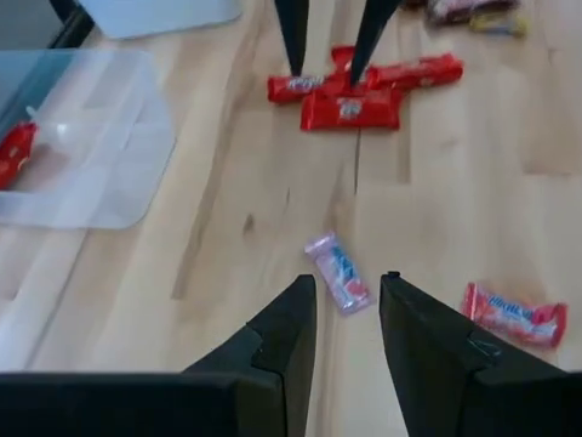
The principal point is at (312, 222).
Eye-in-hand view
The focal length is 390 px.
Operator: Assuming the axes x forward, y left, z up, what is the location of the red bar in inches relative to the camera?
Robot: (14.4, 11.3, 2.4)
